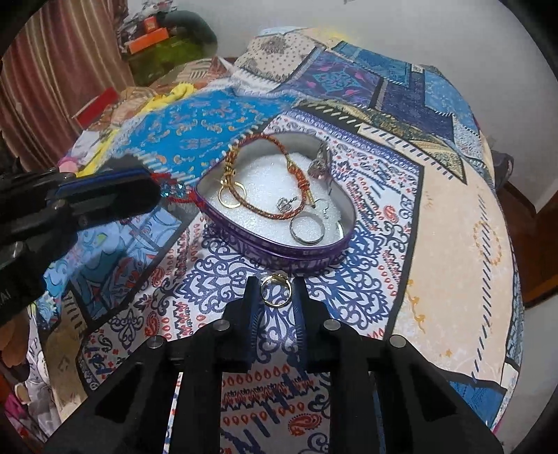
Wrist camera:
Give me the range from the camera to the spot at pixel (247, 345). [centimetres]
roughly 7 centimetres
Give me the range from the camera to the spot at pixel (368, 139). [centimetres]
roughly 20 centimetres
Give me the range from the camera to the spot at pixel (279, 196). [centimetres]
roughly 14 centimetres
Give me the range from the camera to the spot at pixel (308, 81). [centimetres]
roughly 40 centimetres
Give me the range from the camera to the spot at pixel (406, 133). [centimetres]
roughly 21 centimetres
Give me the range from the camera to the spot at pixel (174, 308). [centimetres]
roughly 12 centimetres
